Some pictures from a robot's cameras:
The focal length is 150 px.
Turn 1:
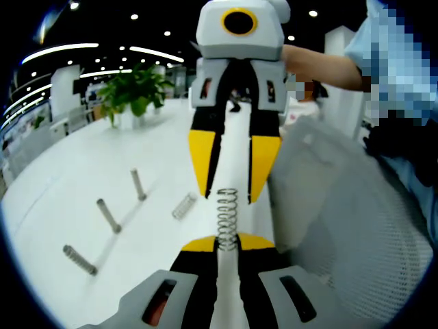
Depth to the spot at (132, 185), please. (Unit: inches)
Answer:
9.7
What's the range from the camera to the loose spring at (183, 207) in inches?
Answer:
8.3
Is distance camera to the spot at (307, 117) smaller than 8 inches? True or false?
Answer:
false
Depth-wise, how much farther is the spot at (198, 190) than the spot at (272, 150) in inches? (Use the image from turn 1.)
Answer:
6.4
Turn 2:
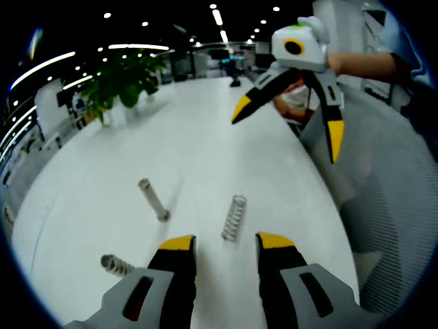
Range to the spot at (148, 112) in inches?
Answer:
20.8
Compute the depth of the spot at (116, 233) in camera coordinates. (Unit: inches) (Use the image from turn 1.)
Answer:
6.0
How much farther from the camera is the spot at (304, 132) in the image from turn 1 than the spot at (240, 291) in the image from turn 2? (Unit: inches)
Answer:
6.9
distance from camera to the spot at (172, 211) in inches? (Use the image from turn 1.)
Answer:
8.1
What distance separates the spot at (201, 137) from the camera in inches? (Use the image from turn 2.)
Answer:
11.7
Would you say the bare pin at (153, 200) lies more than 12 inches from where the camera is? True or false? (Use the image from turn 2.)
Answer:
false
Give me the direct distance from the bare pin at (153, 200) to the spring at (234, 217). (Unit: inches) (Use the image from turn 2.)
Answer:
3.3
